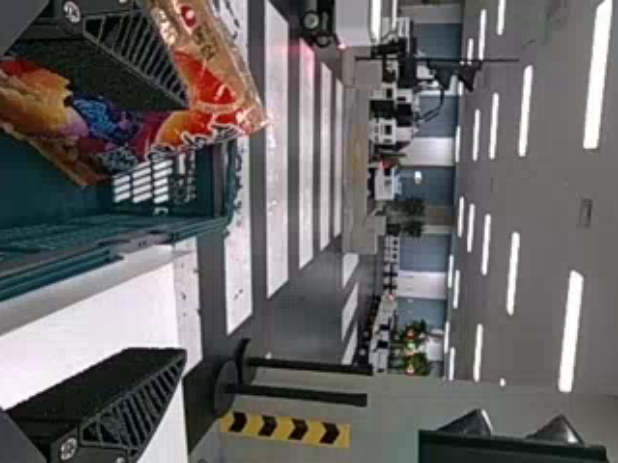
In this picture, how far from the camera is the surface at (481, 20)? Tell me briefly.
The surface at (481, 20) is at a depth of 370 inches.
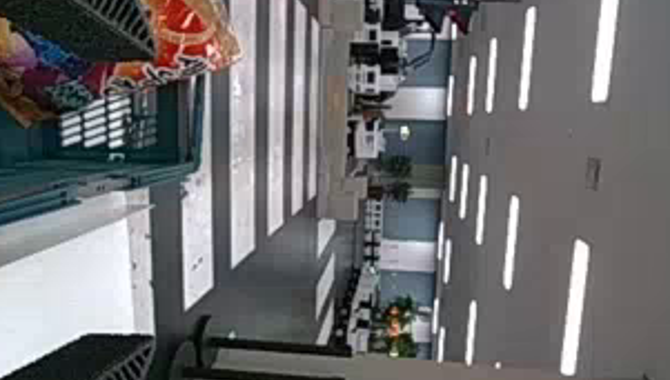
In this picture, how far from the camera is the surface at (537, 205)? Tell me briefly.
The surface at (537, 205) is at a depth of 211 inches.
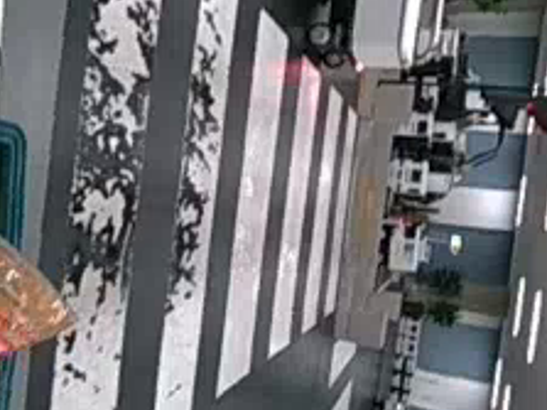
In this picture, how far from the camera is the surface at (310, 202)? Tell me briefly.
The surface at (310, 202) is at a depth of 181 inches.
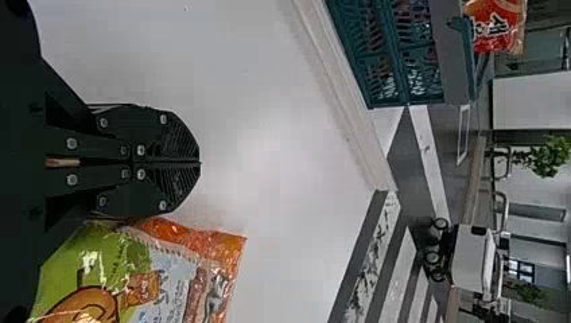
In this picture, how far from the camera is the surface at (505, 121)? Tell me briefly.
The surface at (505, 121) is at a depth of 356 inches.
